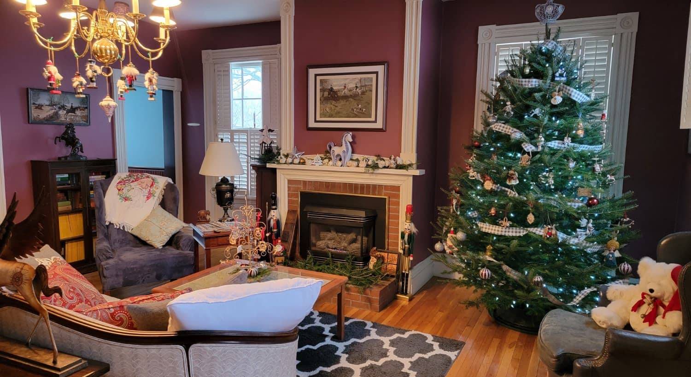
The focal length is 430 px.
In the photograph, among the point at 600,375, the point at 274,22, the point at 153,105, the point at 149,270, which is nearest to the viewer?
the point at 600,375

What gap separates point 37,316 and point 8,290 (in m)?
0.21

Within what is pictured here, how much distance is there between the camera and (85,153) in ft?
15.9

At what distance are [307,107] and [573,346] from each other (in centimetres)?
306

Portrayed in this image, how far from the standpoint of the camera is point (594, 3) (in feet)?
12.5

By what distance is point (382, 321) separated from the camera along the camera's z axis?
3447 millimetres

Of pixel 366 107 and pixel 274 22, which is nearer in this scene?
pixel 366 107

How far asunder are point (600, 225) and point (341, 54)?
8.52 ft

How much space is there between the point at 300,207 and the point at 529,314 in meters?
2.26

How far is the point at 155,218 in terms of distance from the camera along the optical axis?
4.05 m

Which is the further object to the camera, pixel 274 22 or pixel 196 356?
pixel 274 22

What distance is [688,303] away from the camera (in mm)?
1702

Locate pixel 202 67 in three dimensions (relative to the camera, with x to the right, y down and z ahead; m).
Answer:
(-1.88, -1.58, 5.67)

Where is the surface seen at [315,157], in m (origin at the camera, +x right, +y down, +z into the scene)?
(-0.29, -0.30, 4.16)

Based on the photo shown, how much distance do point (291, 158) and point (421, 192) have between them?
1.31 meters

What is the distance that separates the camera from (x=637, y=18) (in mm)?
3652

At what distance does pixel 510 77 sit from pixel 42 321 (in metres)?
3.13

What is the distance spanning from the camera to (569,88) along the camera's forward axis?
301 centimetres

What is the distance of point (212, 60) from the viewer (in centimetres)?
556

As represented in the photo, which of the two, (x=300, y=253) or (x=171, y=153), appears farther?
(x=171, y=153)

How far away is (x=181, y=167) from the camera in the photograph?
589 centimetres

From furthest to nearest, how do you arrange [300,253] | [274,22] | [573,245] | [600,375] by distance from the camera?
[274,22] → [300,253] → [573,245] → [600,375]

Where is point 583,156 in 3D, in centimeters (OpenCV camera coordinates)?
(170, -23, 308)
